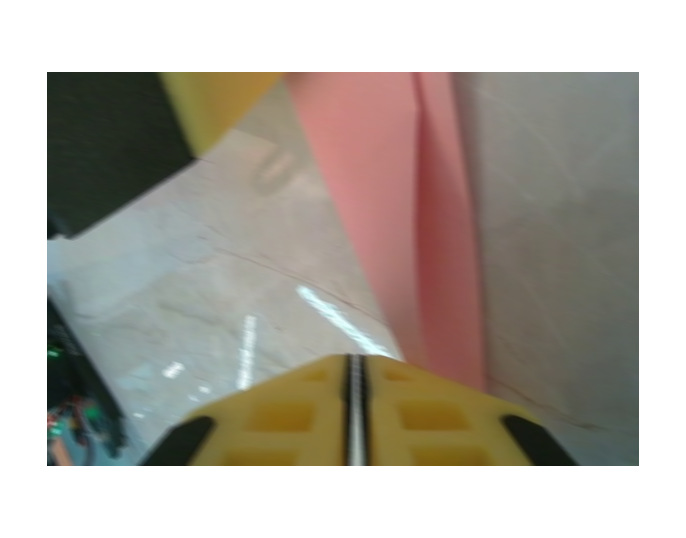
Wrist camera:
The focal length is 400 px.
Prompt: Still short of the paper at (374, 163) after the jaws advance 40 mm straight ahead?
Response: no

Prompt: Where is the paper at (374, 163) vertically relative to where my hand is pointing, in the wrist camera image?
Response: 44 mm up

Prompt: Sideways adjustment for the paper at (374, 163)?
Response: 4 mm to the right

